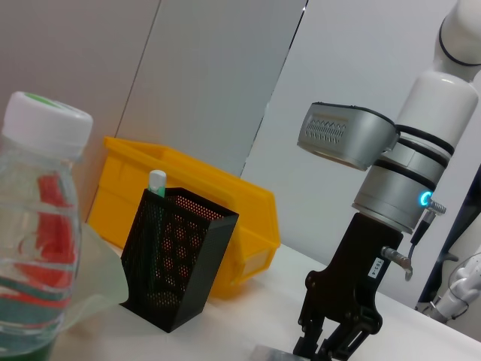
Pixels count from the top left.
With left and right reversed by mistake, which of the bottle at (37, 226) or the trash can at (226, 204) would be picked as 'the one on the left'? the trash can
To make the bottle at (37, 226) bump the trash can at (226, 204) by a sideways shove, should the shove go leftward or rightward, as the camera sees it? rightward
